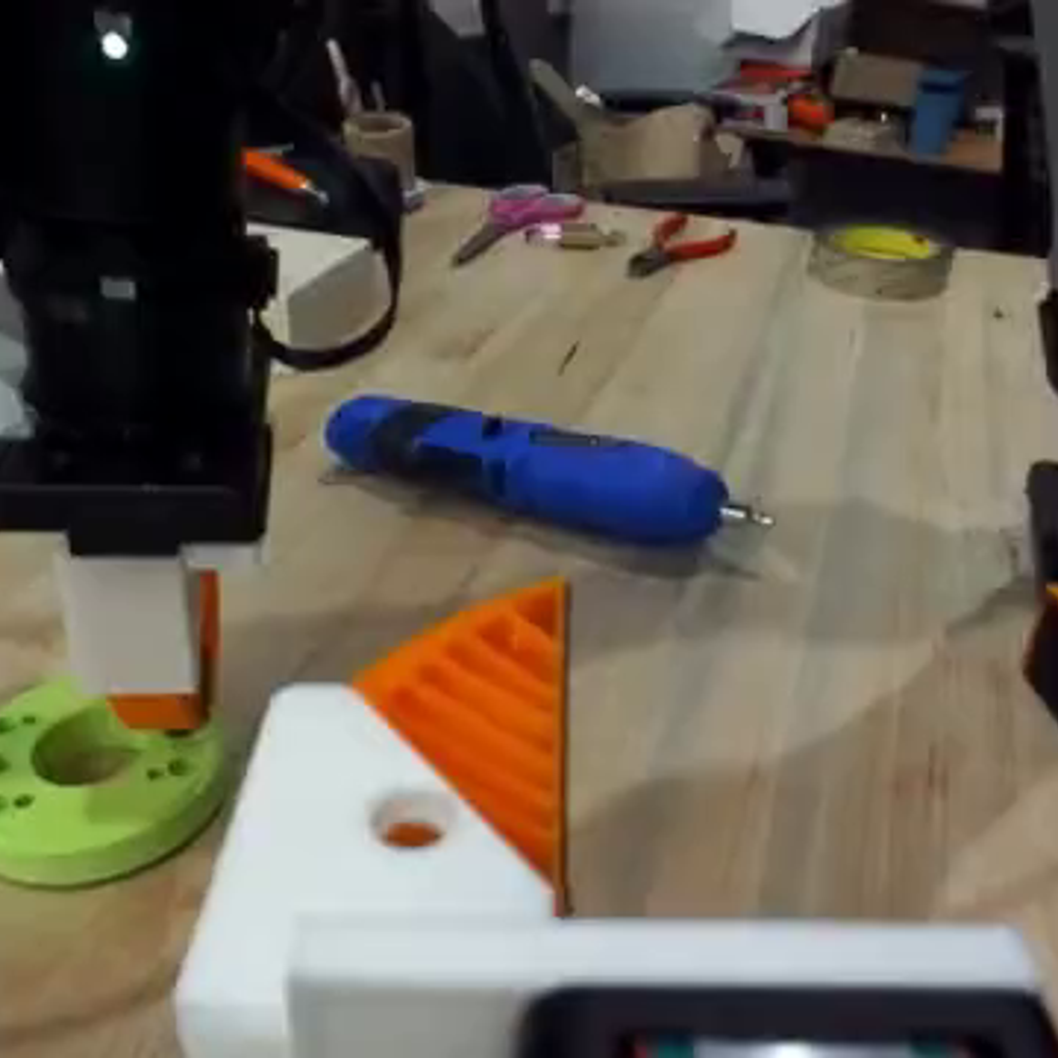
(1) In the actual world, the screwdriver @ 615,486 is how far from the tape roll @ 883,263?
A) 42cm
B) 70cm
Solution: A
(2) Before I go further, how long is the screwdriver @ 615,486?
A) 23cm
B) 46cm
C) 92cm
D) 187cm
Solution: A
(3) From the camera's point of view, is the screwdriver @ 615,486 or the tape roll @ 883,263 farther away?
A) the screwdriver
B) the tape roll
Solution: B
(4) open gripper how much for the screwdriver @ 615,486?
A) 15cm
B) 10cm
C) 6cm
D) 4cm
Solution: D
